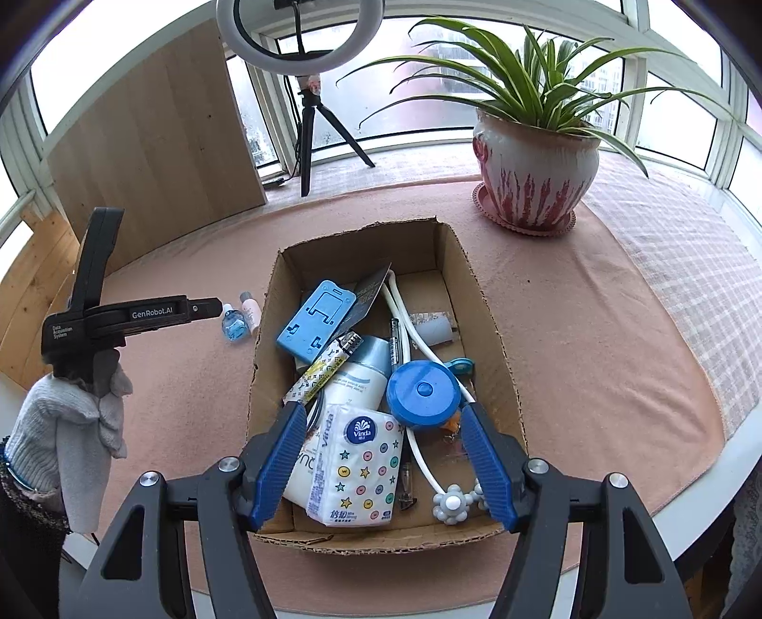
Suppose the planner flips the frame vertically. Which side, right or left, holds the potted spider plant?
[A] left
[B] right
B
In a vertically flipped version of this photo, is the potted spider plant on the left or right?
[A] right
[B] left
A
